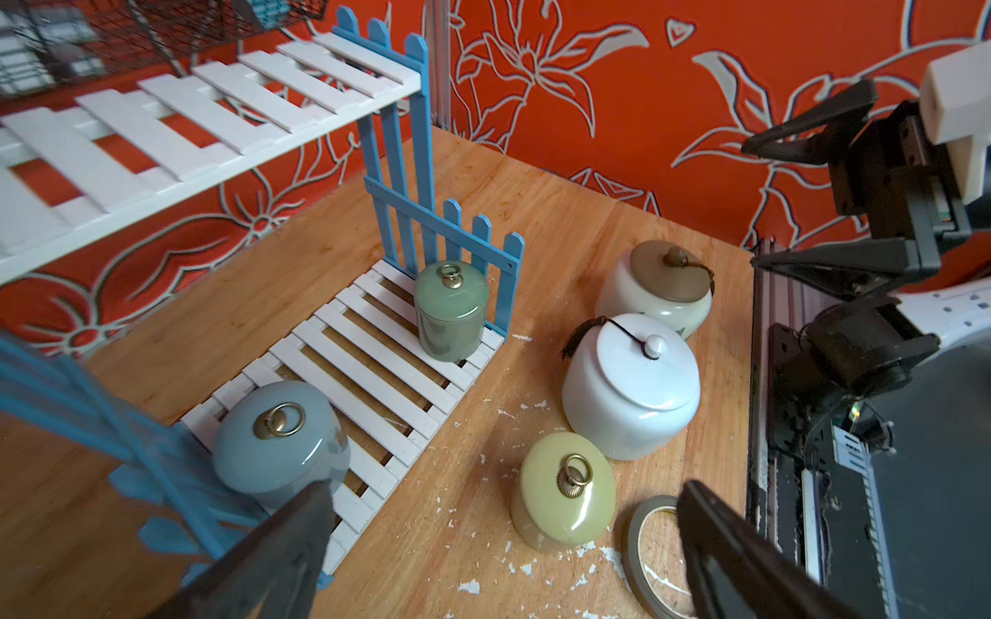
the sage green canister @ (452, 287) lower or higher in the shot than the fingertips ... higher
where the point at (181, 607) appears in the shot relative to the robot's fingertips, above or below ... below
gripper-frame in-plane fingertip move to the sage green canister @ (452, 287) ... 0.051 m to the left and 0.064 m down
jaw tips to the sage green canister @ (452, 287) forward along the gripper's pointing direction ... 0.266 m
